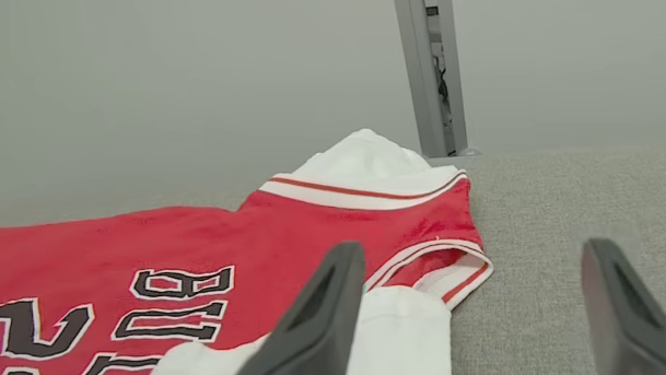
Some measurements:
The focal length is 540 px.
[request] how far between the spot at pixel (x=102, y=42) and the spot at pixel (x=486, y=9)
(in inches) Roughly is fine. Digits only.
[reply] 20
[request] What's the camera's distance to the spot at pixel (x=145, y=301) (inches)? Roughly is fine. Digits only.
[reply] 13
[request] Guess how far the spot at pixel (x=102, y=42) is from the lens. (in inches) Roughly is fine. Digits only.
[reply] 32
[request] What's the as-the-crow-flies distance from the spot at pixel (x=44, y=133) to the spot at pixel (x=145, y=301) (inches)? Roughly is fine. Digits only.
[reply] 26
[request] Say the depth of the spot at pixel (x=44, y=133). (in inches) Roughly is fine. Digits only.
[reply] 35
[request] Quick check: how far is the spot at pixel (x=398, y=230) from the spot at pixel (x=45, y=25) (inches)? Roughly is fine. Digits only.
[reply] 27
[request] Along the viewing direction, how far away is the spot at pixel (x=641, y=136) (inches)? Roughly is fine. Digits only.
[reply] 26
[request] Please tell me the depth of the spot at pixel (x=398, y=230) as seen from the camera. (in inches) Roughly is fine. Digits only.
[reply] 13
